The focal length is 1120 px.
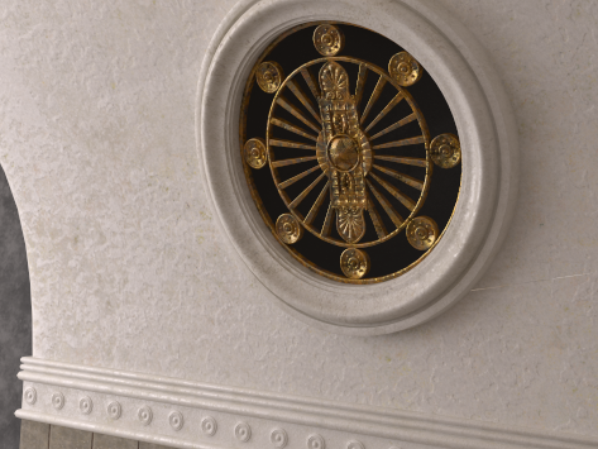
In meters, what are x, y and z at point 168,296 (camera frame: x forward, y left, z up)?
(4.33, 0.50, -0.28)

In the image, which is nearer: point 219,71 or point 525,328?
point 525,328

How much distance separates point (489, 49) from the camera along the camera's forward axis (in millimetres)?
3375

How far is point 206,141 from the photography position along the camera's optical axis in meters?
3.96

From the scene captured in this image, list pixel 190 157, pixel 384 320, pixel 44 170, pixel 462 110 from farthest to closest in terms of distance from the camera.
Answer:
pixel 44 170
pixel 190 157
pixel 384 320
pixel 462 110

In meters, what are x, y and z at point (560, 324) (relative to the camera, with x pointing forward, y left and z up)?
(3.44, -0.80, -0.30)

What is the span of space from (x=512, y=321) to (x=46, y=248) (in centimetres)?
210

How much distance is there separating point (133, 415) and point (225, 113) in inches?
51.7

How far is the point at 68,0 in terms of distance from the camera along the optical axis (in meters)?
4.21

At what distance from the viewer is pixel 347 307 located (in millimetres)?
3767

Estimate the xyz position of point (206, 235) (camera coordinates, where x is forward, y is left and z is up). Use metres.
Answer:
(4.19, 0.35, -0.04)

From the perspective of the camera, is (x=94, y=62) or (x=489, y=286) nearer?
(x=489, y=286)

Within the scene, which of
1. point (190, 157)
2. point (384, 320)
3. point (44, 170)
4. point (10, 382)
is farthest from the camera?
point (10, 382)

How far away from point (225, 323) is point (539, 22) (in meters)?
1.64

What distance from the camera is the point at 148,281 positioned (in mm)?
4385

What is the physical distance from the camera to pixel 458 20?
338 cm

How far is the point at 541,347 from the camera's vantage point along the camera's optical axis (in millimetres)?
3481

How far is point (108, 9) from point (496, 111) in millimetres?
1572

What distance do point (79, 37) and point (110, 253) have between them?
0.87 meters

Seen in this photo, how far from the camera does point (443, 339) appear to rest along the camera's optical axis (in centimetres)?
367

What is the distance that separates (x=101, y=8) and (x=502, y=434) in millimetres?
2089

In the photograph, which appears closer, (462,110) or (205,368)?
(462,110)

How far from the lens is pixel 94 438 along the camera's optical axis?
454cm
